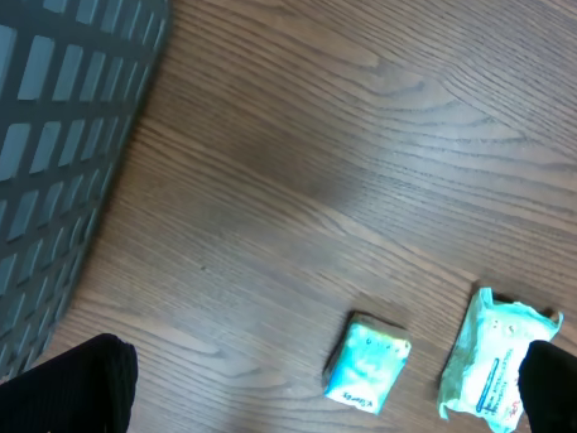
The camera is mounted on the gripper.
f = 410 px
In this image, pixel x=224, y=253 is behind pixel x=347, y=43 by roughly 4.8 centimeters.
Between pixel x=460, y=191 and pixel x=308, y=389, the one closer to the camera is pixel x=460, y=191.
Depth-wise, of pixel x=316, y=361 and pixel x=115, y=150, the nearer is pixel x=115, y=150.
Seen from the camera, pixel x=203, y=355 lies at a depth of 37.9 centimeters.
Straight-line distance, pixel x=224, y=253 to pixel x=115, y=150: 11.7 centimeters.
